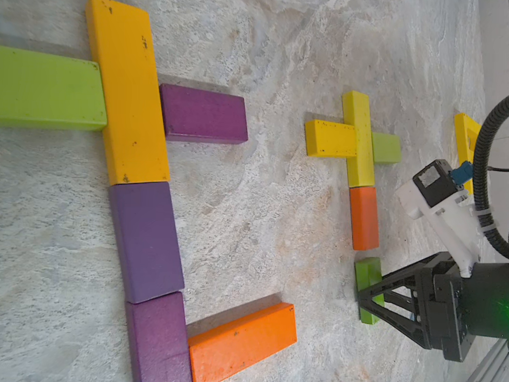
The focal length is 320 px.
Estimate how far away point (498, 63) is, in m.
0.700
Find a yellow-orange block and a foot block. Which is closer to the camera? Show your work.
Yellow-orange block: pixel (119, 22), depth ≈ 16.7 cm
Foot block: pixel (239, 343), depth ≈ 21.4 cm
Depths: 16.7 < 21.4
Closer to the camera: yellow-orange block
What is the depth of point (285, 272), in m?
0.261
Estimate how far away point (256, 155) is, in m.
0.245
